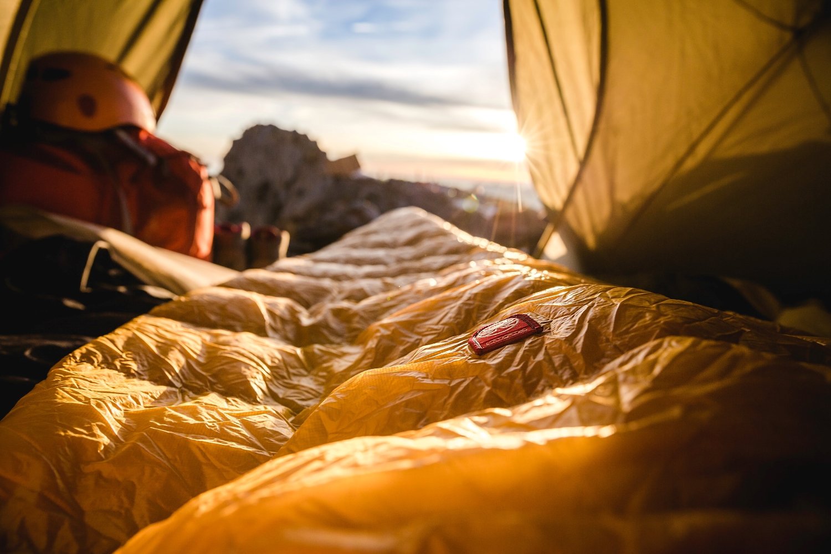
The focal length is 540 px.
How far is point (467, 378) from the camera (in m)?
0.46
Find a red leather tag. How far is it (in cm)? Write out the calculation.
Location: (503, 333)
Edges: (470, 344), (536, 321)
Span in pixels = √((536 - 470)² + (344 - 321)²) = 70 px
True span ≈ 6.5 cm
Depth = focal length · true span / span in pixels = 540 · 6.5 / 70 = 50.1 cm
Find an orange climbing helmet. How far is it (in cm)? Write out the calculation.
Location: (82, 93)
Edges: (24, 83), (152, 108)
Span in pixels = √((152 - 24)² + (108 - 83)²) = 130 px
True span ≈ 26.0 cm
Depth = focal length · true span / span in pixels = 540 · 26.0 / 130 = 108.0 cm
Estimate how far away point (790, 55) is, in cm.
77.1
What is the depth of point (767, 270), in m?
1.02
